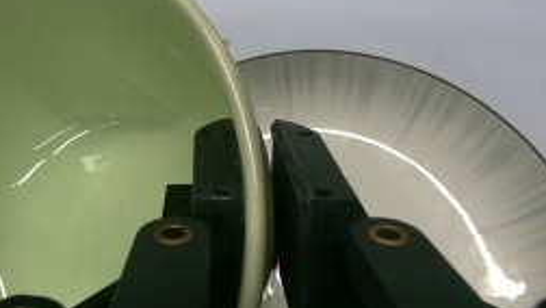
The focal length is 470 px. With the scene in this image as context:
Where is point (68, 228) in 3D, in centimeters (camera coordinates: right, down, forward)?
(-6.0, 2.2, 13.2)

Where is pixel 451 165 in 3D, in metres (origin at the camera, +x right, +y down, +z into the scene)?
(0.069, 0.004, 0.196)

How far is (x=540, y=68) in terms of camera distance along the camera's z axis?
225mm

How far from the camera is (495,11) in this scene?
0.788 ft

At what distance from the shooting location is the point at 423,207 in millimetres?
194

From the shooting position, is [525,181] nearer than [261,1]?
Yes

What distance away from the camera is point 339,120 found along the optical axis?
0.671 ft

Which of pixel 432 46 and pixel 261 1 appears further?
pixel 261 1

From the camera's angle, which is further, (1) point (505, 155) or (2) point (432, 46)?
(2) point (432, 46)

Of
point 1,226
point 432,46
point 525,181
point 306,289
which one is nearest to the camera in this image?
point 306,289

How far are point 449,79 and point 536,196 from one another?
7.1 centimetres

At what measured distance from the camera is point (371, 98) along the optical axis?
20.1cm

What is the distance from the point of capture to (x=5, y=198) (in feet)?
0.422

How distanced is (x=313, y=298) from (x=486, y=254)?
13.0cm

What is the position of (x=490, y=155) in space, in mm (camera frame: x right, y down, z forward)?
(80, 0, 187)

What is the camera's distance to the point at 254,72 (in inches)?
7.95

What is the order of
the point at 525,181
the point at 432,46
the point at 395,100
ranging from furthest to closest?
1. the point at 432,46
2. the point at 395,100
3. the point at 525,181

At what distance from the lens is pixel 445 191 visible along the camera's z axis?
0.196 meters

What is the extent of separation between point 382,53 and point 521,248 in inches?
4.12

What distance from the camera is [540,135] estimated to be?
0.694 feet

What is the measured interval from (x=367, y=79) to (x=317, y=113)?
25mm

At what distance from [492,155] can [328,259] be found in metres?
0.134

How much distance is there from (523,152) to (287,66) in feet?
0.304
